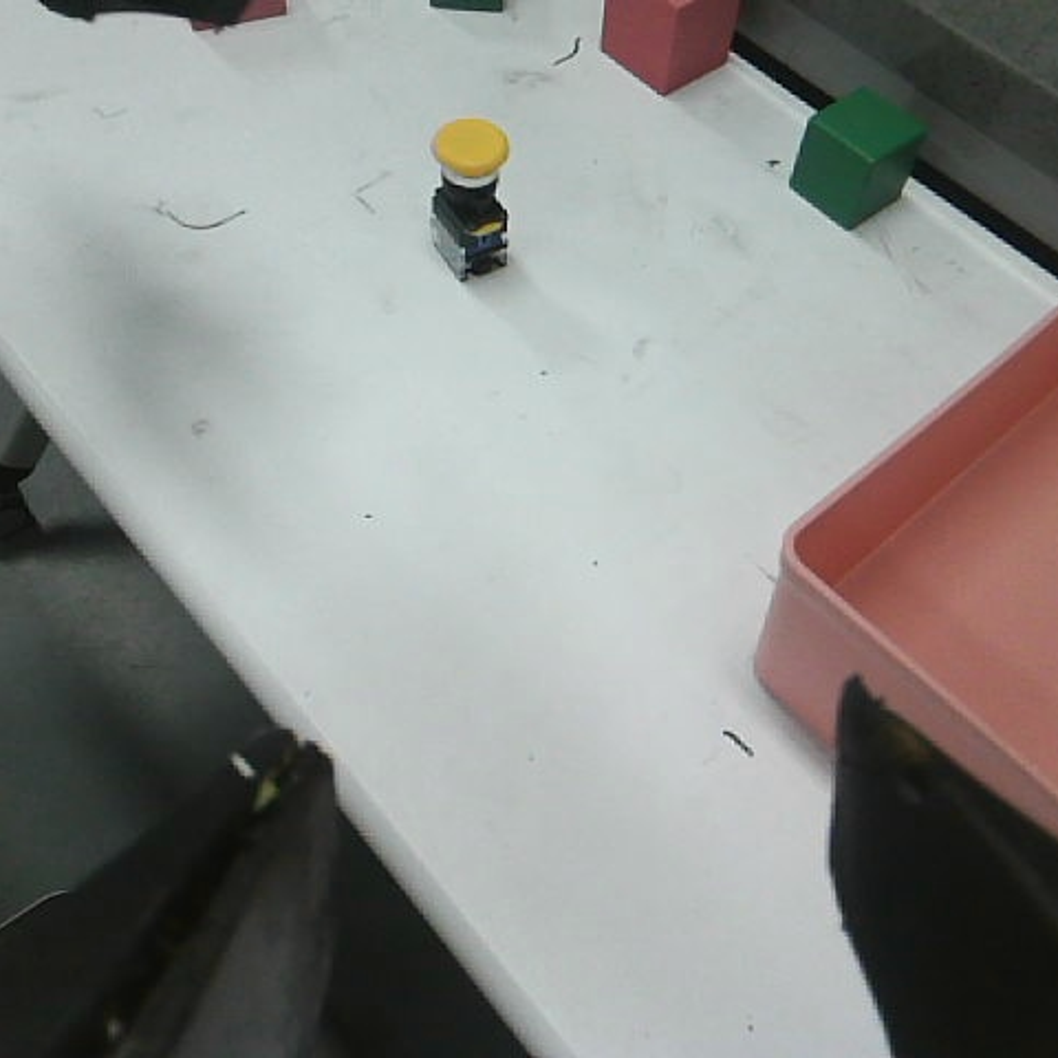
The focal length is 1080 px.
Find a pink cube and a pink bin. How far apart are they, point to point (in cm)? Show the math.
Pink cube: at (666, 42), depth ≈ 65.3 cm
Pink bin: at (1039, 574), depth ≈ 49.8 cm
Gap in the image plane ≈ 34.4 cm
Depth gap = 65.3 - 49.8 = 15.5 cm
Straight-line distance = √(gap in the image plane² + depth gap²) = √(34.4² + 15.5²) = 37.7 cm
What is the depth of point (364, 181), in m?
0.620
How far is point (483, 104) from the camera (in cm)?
66.5
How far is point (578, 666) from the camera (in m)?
0.464
